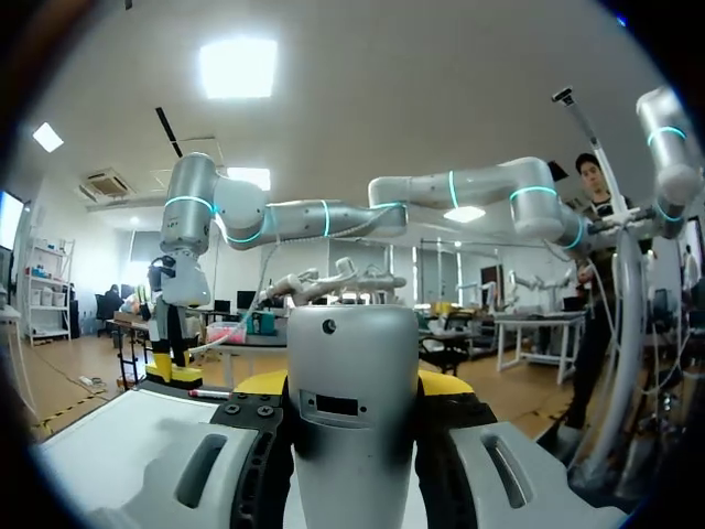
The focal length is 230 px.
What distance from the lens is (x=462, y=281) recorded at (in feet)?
15.746

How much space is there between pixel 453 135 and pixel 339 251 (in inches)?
131.67

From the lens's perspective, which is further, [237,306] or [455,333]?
[237,306]

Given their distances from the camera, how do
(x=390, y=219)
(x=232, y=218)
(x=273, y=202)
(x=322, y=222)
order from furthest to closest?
(x=273, y=202) → (x=390, y=219) → (x=322, y=222) → (x=232, y=218)

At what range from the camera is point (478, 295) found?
4799 mm

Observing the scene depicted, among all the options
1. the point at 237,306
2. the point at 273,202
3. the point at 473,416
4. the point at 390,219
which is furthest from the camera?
the point at 237,306

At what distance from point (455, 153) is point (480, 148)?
1.041ft

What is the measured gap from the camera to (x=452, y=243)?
472.9cm

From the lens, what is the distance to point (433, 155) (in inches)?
93.75

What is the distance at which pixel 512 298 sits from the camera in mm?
3054

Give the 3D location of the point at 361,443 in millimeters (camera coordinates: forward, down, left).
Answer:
(68, 62, -1)

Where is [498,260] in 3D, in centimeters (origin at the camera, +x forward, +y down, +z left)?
(475.2, -28.4, -328.4)

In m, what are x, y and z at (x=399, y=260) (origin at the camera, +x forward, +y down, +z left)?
(4.989, -0.262, -0.893)

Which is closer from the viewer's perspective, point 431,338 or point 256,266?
point 431,338

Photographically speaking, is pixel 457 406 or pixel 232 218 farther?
pixel 232 218

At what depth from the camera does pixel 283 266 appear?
457.6 centimetres

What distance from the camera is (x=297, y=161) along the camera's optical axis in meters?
2.527

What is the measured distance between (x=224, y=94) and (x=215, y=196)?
5.888 ft

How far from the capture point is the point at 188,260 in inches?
11.84

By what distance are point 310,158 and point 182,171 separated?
2.485 meters

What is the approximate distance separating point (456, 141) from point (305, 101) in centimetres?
158.7

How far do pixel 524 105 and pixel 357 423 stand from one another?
250.5 centimetres

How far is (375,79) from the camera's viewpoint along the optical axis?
1367 mm
